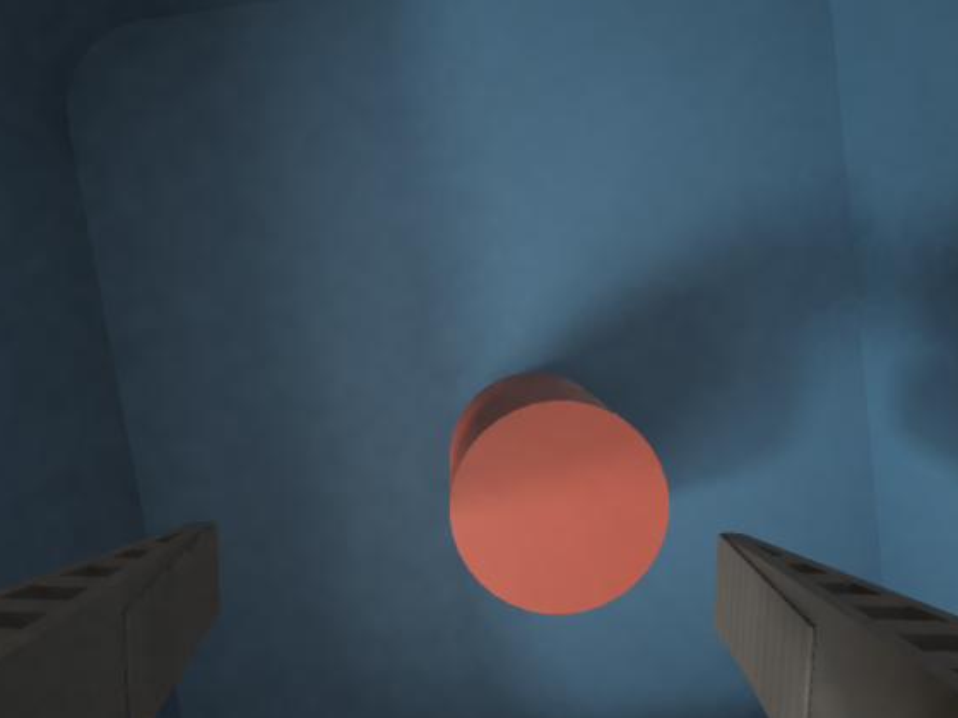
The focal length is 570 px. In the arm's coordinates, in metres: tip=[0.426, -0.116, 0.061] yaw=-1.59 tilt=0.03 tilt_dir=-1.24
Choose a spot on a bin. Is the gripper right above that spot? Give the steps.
Bin: at (433, 224)
Going straight down, the gripper lands at: (463, 528)
Gap right in the image ≈ -0.008 m
Gap up in the image ≈ 0.068 m
Image right, in the arm's axes = (cos(yaw), sin(yaw)) = (cos(-1.59), sin(-1.59)) = (-0.019, -1.000)
Image up, in the arm's axes = (-sin(yaw), cos(yaw)) = (1.000, -0.019)
Move = gap right × image right + gap up × image up = -0.008 × (-0.019, -1.000) + 0.068 × (1.000, -0.019) = (0.068, 0.007) m
Goal = tip + move = (0.426, -0.116) + (0.068, 0.007) = (0.494, -0.109) m
Distance to move = √(0.068² + 0.007²) = 0.068 m
Lined up (within 0.02 m)? 0.068 ≥ 0.02, so no
